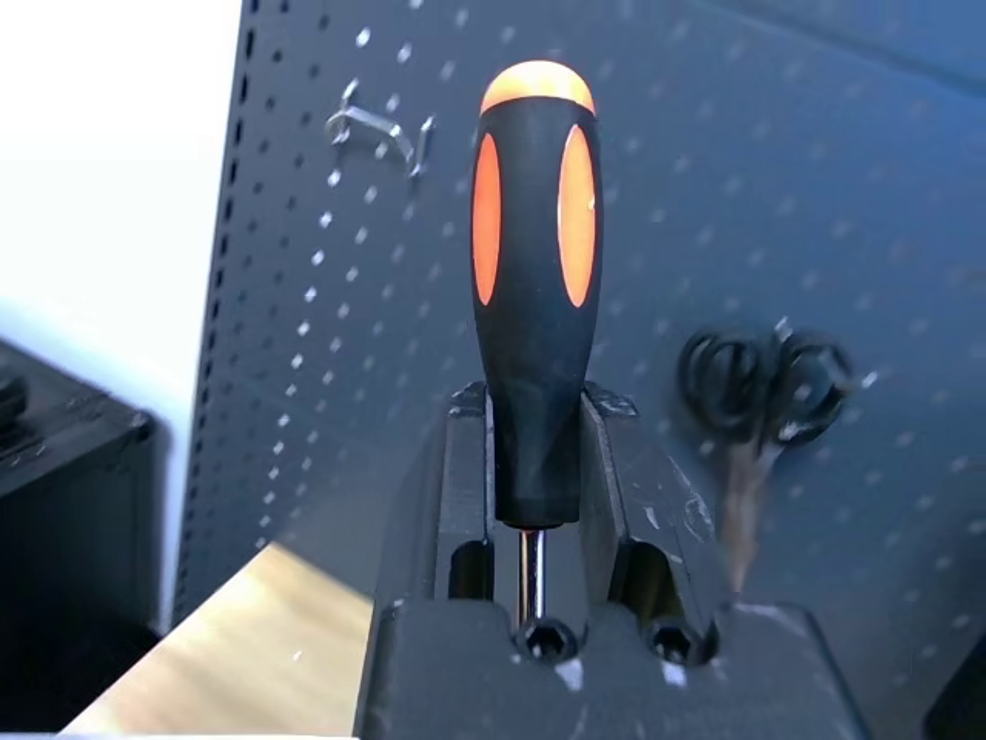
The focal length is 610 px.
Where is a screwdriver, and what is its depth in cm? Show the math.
Location: (538, 309)
Opposite edges: (479, 342), (590, 342)
Apparent size = 590 - 479 = 111 px
Actual size ≈ 2.2 cm
Depth = focal length × actual size / apparent size = 610 × 2.2 / 111 = 12.1 cm
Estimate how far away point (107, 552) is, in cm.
70.3
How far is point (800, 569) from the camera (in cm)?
31.9
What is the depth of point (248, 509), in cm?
44.4
